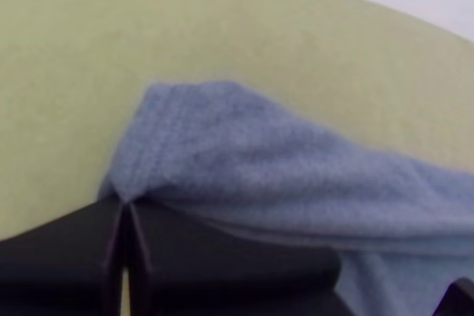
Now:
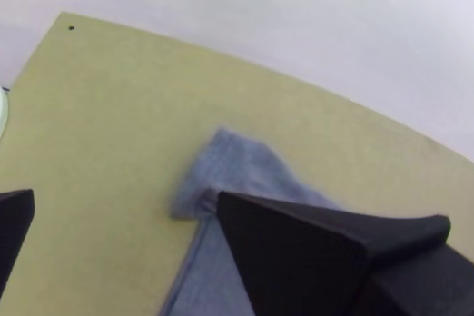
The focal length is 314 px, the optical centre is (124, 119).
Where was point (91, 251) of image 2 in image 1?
out of view
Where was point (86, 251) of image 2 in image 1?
out of view
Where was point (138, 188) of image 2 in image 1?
[46, 211]
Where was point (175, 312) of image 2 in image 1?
out of view
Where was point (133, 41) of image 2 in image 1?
out of view
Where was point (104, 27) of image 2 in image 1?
out of view
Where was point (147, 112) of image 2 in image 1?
[49, 80]
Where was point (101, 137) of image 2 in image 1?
out of view
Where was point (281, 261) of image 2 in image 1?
on the gripper
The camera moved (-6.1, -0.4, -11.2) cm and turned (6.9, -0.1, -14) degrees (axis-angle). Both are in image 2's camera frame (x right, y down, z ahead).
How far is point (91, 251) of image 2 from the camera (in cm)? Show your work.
Same point in image 1: out of view, so can't triangulate
Estimated depth ≈ 21.9 cm
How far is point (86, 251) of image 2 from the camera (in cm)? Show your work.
Same point in image 1: out of view, so can't triangulate
Estimated depth ≈ 21.9 cm
